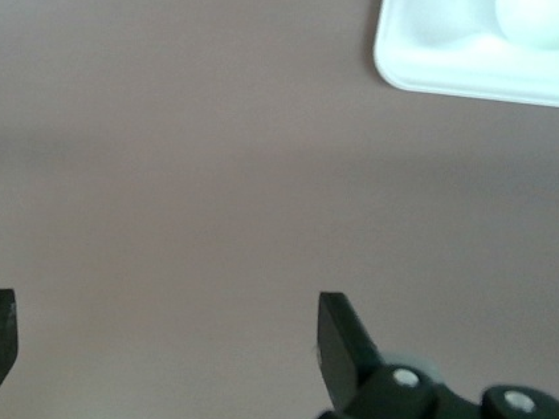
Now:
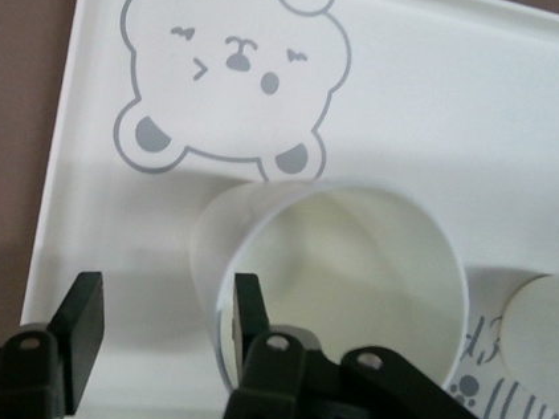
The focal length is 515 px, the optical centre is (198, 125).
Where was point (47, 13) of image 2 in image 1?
out of view
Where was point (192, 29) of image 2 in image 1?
out of view
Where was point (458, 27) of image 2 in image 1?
out of view
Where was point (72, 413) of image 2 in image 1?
on the gripper
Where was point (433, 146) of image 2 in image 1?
out of view
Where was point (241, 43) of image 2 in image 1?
out of view
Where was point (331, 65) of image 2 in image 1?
out of view
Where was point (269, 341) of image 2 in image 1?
on the gripper
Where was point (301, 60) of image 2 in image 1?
out of view
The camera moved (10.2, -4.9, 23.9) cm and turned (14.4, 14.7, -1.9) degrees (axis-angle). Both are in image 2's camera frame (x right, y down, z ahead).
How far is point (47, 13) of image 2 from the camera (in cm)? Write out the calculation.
Match in image 1: out of view, so can't triangulate
Depth by eye ≈ 20.5 cm
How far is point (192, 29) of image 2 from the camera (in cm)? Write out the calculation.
Match in image 1: out of view, so can't triangulate
Depth by eye ≈ 21.4 cm
